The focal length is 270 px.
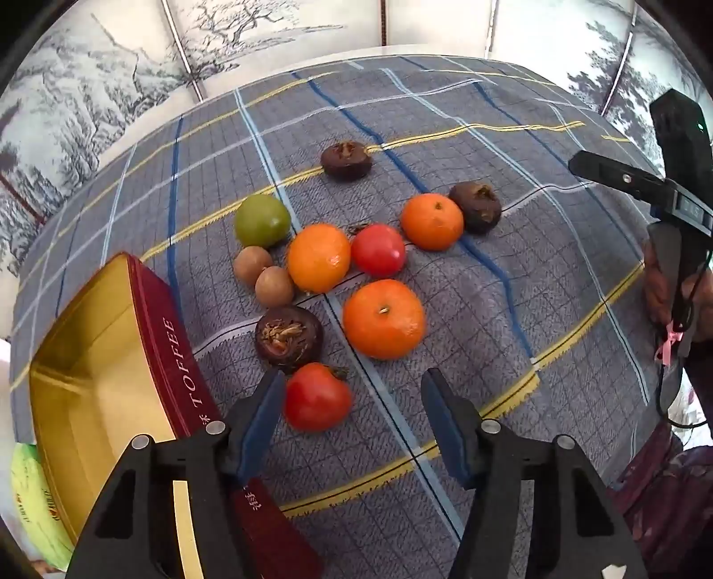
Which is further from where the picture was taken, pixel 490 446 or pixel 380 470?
pixel 380 470

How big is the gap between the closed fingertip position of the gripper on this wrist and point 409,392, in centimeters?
3.3

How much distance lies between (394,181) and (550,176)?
17.2 centimetres

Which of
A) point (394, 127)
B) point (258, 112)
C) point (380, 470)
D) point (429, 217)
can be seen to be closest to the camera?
point (380, 470)

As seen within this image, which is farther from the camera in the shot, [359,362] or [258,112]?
[258,112]

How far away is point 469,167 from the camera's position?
20.8cm

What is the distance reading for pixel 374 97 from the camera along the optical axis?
27.3cm

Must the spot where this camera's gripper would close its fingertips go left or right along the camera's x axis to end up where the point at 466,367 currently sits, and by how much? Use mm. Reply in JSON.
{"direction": "right", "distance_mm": 62}

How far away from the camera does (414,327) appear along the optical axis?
0.126m

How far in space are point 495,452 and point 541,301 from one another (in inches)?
5.23

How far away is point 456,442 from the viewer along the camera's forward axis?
0.069 meters

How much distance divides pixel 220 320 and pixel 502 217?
0.216 metres

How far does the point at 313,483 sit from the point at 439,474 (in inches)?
2.62

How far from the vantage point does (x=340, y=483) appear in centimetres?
12.1

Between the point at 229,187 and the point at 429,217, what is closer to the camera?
the point at 429,217

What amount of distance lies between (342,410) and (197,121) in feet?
1.424

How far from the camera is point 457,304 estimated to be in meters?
0.154

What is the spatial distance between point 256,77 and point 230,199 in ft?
1.663

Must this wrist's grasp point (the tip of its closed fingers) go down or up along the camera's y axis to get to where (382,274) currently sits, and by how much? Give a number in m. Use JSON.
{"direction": "up", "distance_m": 0.051}

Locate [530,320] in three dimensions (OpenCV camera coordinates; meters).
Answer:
(0.111, 0.011, 0.148)

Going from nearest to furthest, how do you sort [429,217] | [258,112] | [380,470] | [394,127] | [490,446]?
[490,446], [380,470], [429,217], [394,127], [258,112]

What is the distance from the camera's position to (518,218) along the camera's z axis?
182mm

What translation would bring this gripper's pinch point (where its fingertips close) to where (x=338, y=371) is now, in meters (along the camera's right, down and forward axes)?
(-0.008, 0.000, 0.004)

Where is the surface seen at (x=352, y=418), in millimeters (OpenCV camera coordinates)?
(-1, 61, 135)

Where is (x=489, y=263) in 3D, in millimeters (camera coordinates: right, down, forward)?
(88, -26, 164)

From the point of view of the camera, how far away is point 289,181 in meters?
0.209

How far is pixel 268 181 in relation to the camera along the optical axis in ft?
0.695
